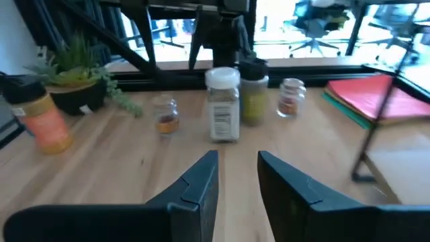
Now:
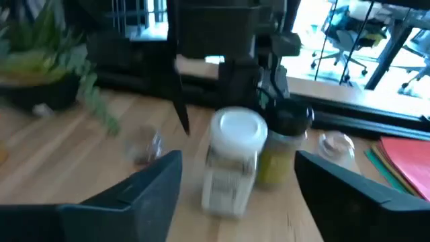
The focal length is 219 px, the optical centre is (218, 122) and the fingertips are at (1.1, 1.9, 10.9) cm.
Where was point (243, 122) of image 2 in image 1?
[225, 71]
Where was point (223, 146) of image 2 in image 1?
[215, 84]
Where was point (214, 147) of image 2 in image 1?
[210, 87]
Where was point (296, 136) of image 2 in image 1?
[261, 78]
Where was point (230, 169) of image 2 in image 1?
[223, 101]
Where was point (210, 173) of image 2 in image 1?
[211, 107]
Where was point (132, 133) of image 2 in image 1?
[153, 107]
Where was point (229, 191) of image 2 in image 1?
[226, 120]
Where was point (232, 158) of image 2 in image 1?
[222, 92]
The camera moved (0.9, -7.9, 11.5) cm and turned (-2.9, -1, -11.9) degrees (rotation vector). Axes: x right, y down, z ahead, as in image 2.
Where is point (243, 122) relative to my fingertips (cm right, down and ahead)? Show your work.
Match in image 1: (225, 71)
Lens distortion: small
Without the rotation = (225, 71) rotated by (2.9, 1, 11.9) degrees = (241, 62)
Parallax in y = 62 - 122 = -60 px
Pixels from centre = 62 - 122 = -60 px
Depth = (focal length * move down - pixels from centre * move ahead) / parallax = (219 * (-7.9) - (-60) * 11.5) / (-60) = (-1730.1 - (-690)) / (-60) = -1040.1 / (-60) = 17.3 cm
Right of the camera = (x - centre x) * depth / focal length = (243 - 218) * 17.3 / 219 = 2.0 cm
Down from the camera = (y - centre y) * depth / focal length = (122 - 122) * 17.3 / 219 = 0.0 cm
Offset = (right, down, depth) - fingertips = (2.0, 0.0, 17.3) - (1.1, 1.9, 10.9) = (0.9, -1.9, 6.4) cm
Would the fingertips close on that exact spot? no
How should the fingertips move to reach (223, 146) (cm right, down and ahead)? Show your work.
Match in image 1: (215, 84)
Lens distortion: small
Without the rotation = (215, 84) rotated by (2.9, 1, 11.9) degrees = (228, 73)
Parallax in y = 73 - 146 = -73 px
Pixels from centre = 73 - 122 = -49 px
Depth = (focal length * move down - pixels from centre * move ahead) / parallax = (219 * (-7.9) - (-49) * 11.5) / (-73) = (-1730.1 - (-563.5)) / (-73) = -1166.6 / (-73) = 16.0 cm
Right of the camera = (x - centre x) * depth / focal length = (223 - 218) * 16.0 / 219 = 0.4 cm
Down from the camera = (y - centre y) * depth / focal length = (146 - 122) * 16.0 / 219 = 1.8 cm
Offset = (right, down, depth) - fingertips = (0.4, 1.8, 16.0) - (1.1, 1.9, 10.9) = (-0.7, -0.1, 5.1) cm
Would the fingertips close on that exact spot? no
